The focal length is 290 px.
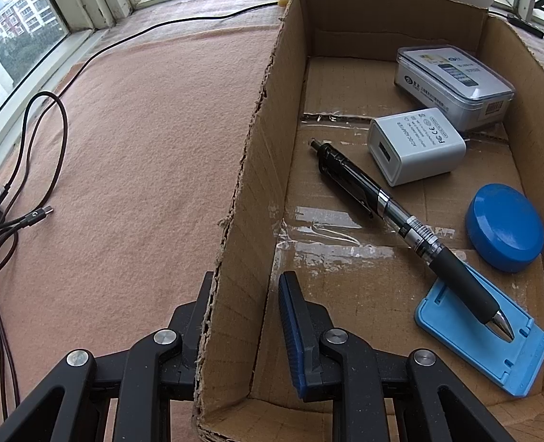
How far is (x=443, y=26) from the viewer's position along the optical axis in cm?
16.5

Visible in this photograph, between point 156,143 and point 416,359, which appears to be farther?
point 156,143

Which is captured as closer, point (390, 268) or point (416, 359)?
point (416, 359)

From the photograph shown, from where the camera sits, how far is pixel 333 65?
0.674ft

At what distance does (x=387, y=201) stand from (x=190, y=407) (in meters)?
0.134

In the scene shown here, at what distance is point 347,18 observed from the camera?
0.600 ft

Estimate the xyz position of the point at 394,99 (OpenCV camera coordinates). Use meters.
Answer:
(0.088, -0.084, 0.182)

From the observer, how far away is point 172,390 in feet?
0.218

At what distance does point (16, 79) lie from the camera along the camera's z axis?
0.873 feet

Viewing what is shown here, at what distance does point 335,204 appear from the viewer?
0.151 m

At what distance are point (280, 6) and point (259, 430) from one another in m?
0.391

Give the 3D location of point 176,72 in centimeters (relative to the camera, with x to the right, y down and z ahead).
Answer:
(-8.8, -13.9, 24.1)

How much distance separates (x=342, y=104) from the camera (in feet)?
0.601

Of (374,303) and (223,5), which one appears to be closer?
(374,303)

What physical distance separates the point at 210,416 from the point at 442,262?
105mm

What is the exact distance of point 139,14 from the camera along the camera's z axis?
36.8cm

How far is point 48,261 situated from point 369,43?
0.293 meters

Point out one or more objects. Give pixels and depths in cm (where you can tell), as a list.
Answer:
- white adapter [417,152]: 13.2 cm
- blue round lid [505,233]
- small packaged box [453,85]: 13.2 cm
- black pen [402,220]: 12.5 cm
- cardboard box [250,182]: 9.8 cm
- blue phone stand [483,335]: 9.9 cm
